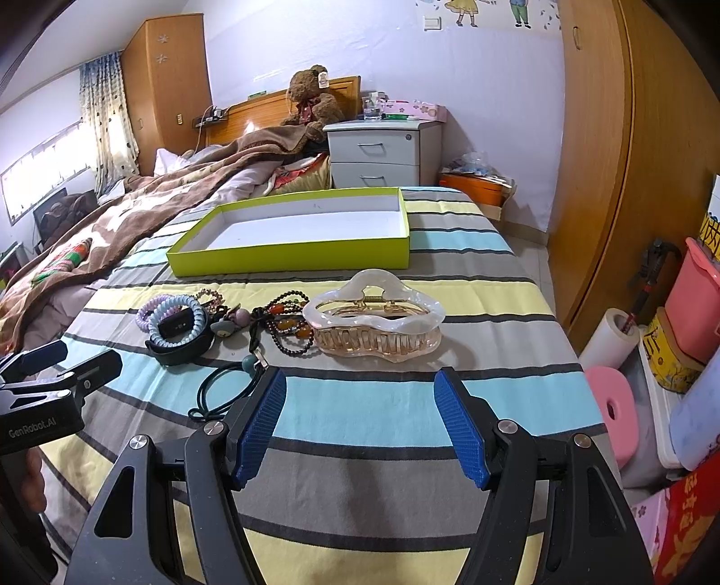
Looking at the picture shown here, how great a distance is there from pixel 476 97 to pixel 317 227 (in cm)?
127.5

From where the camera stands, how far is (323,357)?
0.187 metres

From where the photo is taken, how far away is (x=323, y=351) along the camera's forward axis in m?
0.188

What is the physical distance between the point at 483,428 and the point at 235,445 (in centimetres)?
7.4

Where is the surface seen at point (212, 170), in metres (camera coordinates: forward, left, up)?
(1.041, 0.670, 0.606)

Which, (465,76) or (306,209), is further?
(465,76)

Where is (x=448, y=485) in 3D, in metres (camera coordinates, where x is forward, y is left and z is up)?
(0.113, -0.046, -0.093)

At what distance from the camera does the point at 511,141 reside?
3.401 ft

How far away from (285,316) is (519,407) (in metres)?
0.180

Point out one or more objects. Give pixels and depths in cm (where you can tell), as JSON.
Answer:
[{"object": "empty lime-green box", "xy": [297, 230], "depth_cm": 34.2}, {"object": "wooden wardrobe", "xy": [599, 158]}, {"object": "teal bead", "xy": [249, 364], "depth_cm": 17.3}, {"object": "pink bin", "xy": [693, 297]}]

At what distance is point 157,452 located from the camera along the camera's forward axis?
0.200ft

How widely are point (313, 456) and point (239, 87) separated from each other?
7.819 ft

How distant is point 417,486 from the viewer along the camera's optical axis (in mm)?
115

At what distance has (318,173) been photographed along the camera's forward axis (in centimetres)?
108.2

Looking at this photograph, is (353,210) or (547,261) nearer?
(353,210)

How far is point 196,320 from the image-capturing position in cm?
20.4

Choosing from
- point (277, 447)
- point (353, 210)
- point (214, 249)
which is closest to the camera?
point (277, 447)

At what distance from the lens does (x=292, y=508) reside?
0.109 metres
